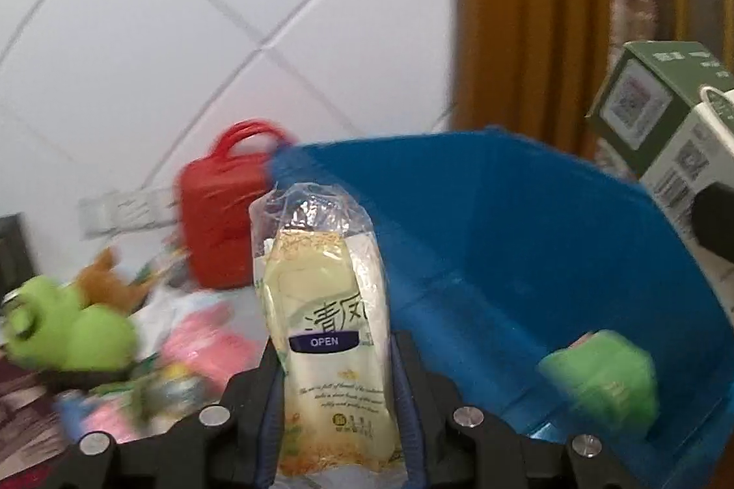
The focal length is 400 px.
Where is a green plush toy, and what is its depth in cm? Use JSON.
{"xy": [72, 330], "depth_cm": 45.0}
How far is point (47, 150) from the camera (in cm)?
63.3
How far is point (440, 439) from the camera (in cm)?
7.6
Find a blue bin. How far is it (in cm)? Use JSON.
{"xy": [534, 255], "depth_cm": 62.2}
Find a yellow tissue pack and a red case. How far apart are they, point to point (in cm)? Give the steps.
Yellow tissue pack: at (329, 326), depth ≈ 10.8 cm
Red case: at (222, 216), depth ≈ 65.8 cm
Offset in the image plane ≈ 19.9 cm
Depth offset = 65.8 − 10.8 = 55.0 cm
Distance = √(offset in the image plane² + depth offset²) = √(19.9² + 55.0²) = 58.5 cm
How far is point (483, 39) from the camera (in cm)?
78.3
